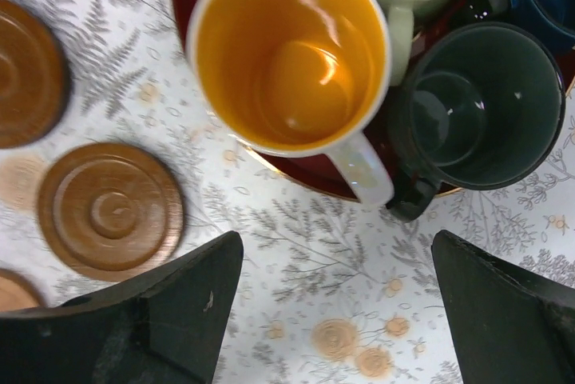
If the right half of the photo were blacked out, could you still see the dark grey-green cup? no
If the dark grey-green cup must end up exactly halfway across the photo, which way does it travel, left or right? left
Starting from the middle of the photo, should the arm slide left or right to avoid the coaster at (110, 202)? right
